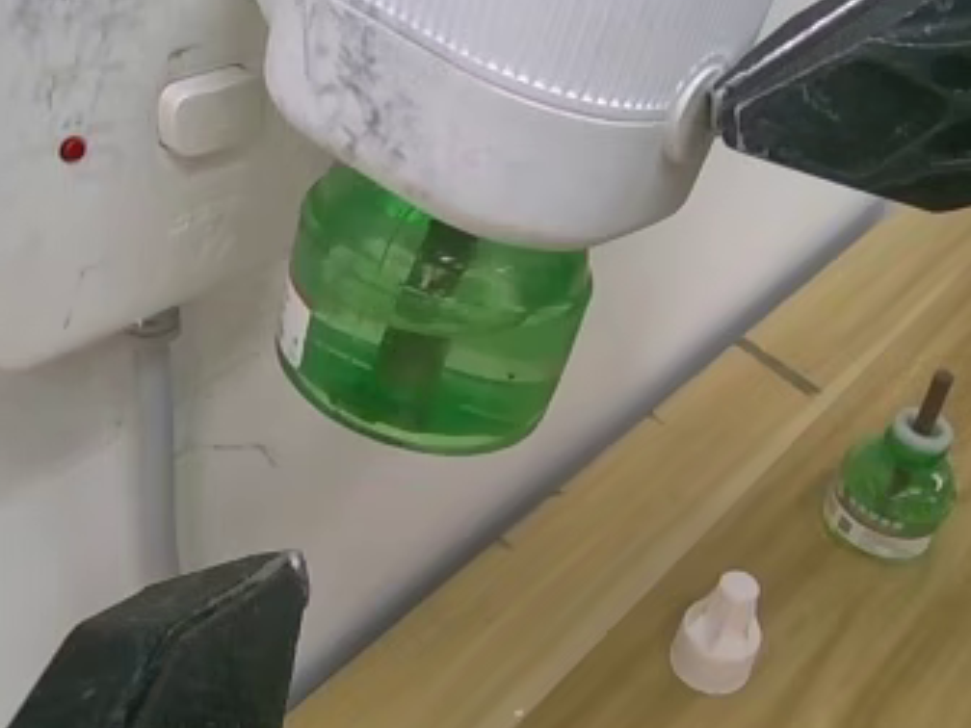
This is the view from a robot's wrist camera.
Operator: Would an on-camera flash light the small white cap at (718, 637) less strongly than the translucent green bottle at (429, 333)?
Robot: yes
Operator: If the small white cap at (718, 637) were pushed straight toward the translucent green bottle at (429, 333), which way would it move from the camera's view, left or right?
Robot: left
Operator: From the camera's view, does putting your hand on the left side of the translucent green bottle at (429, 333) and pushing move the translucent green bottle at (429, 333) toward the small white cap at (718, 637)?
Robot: yes
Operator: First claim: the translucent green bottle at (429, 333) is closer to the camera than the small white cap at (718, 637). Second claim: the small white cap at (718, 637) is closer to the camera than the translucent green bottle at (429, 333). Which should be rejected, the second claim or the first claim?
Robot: the second claim
